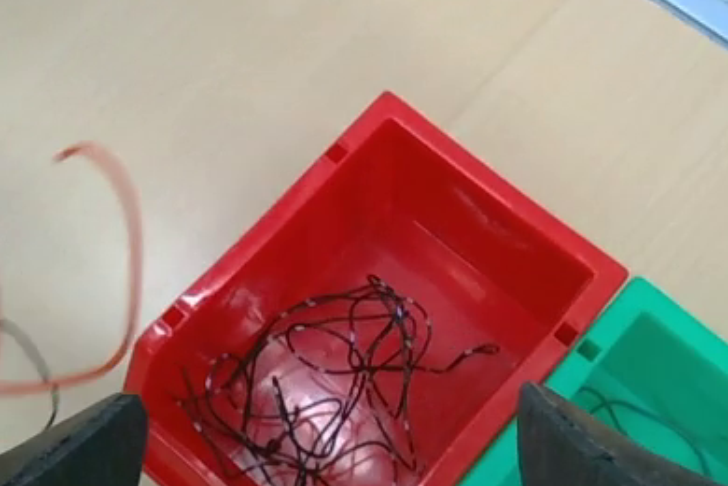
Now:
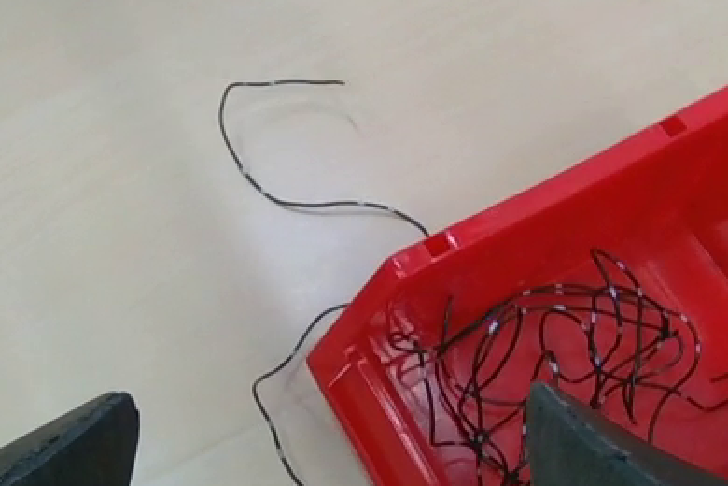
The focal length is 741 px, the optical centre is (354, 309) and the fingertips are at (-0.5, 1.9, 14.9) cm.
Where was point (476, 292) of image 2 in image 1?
[231, 333]
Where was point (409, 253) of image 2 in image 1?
[160, 324]
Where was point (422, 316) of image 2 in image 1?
[190, 369]
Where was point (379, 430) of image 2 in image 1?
[182, 479]
